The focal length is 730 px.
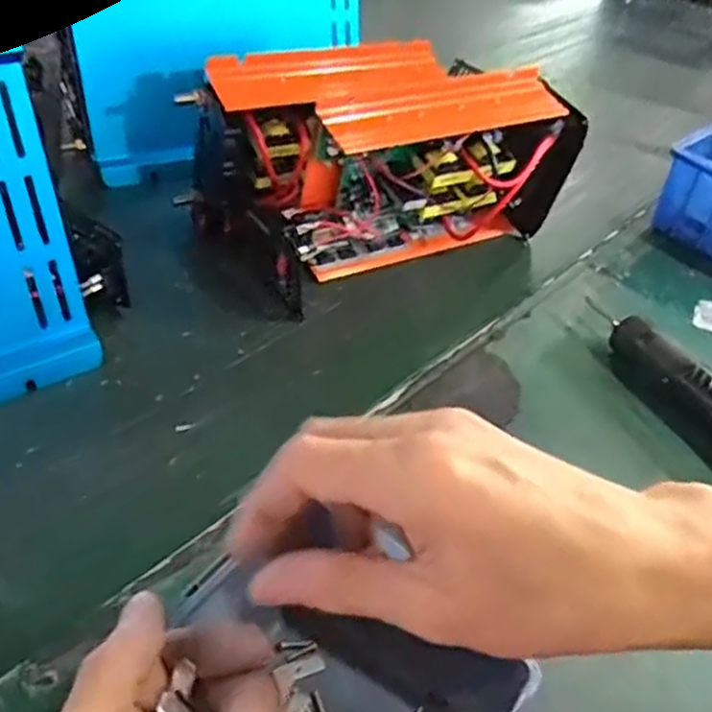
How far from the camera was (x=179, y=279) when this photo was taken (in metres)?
0.571

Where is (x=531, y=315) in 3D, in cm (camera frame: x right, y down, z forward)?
(13.9, -3.2, 58.2)

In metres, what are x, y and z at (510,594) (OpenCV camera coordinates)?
(0.044, 0.068, 0.209)

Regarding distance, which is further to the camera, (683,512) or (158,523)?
(158,523)

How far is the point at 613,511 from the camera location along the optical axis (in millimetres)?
220

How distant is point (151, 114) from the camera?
2.247ft

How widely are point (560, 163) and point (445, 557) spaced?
48.4cm

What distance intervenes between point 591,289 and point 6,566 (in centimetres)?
47.2

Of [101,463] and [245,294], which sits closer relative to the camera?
[101,463]

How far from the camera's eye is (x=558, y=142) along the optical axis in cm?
60.3

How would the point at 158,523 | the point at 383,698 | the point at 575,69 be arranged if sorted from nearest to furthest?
the point at 383,698, the point at 158,523, the point at 575,69

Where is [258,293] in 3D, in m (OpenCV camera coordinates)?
(-0.076, -0.049, 0.573)

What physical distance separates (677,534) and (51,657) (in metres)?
0.281

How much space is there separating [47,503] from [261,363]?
17.1 centimetres

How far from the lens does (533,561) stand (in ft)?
0.681

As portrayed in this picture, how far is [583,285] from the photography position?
617mm

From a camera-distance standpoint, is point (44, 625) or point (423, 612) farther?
point (44, 625)

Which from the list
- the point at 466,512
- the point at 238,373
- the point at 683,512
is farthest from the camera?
the point at 238,373

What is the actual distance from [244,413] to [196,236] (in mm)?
184

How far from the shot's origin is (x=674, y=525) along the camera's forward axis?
225 mm

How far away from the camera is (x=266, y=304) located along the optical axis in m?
0.566

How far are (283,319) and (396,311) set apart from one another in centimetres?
9.6

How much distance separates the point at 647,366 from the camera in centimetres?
52.0
